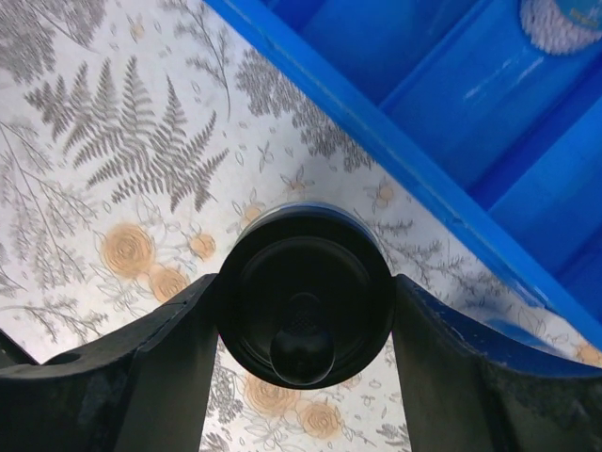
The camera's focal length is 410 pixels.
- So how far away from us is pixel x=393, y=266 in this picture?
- 28.6 centimetres
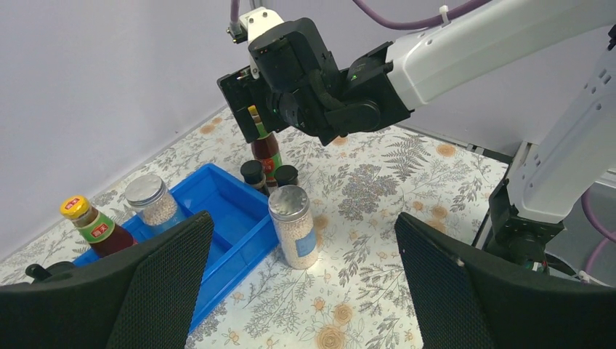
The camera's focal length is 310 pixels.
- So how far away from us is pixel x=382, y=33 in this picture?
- 71.7 centimetres
